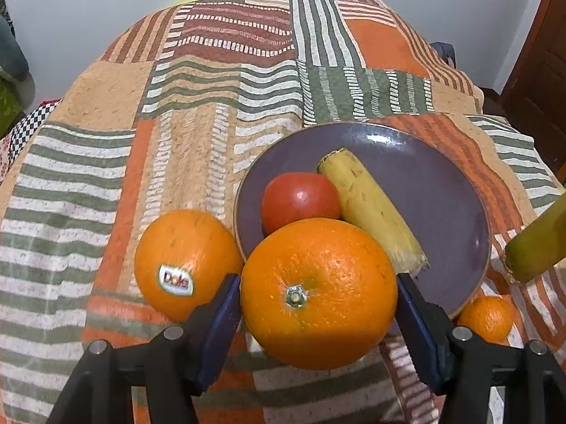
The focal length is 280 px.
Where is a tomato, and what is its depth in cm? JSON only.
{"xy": [301, 198], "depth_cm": 16.3}
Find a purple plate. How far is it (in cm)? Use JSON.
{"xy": [450, 204], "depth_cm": 21.6}
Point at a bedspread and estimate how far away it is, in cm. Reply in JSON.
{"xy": [92, 168], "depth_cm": 20.1}
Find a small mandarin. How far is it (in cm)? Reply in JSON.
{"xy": [486, 318], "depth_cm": 13.1}
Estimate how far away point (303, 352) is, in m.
0.089
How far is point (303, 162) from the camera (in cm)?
22.8
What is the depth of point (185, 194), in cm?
20.4
